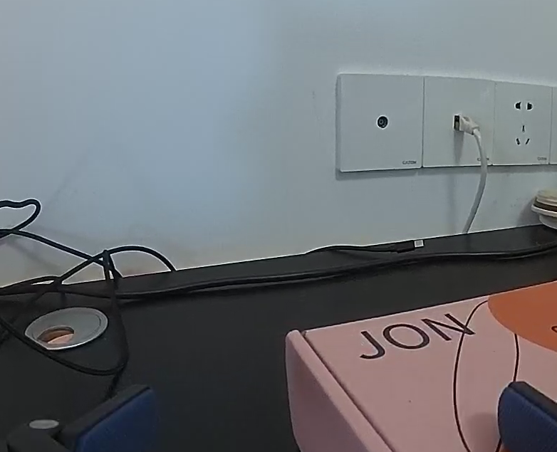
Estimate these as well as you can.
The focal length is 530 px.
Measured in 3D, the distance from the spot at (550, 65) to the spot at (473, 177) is 0.167 m.
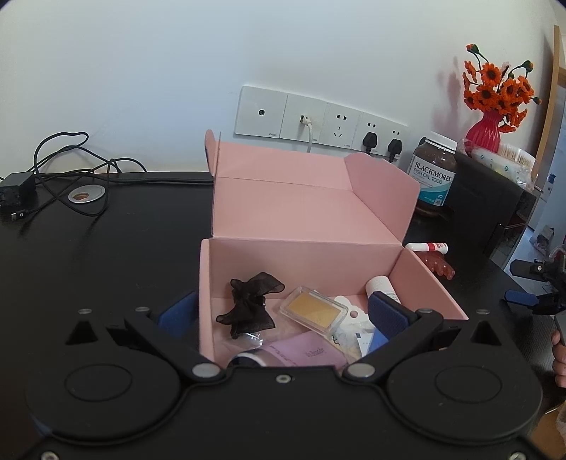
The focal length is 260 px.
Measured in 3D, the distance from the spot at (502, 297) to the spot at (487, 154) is 0.341 m.
